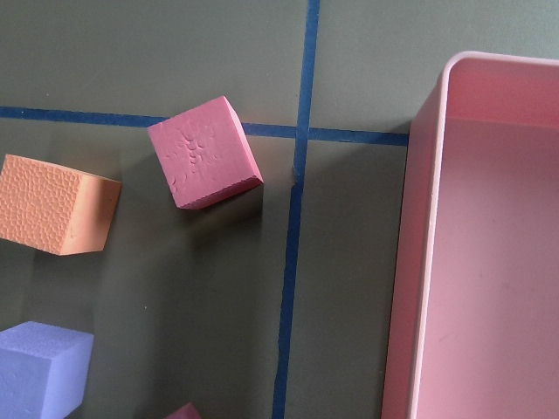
- the spot at (544, 130) observed depth: 322 mm
- the spot at (6, 243) depth estimate: 350 mm
- depth to the spot at (297, 342): 332 mm
- the spot at (45, 339) camera range: 318 mm
- the spot at (51, 404) distance from lens: 296 mm
- depth of the spot at (396, 306): 307 mm
- camera range to the spot at (203, 297): 338 mm
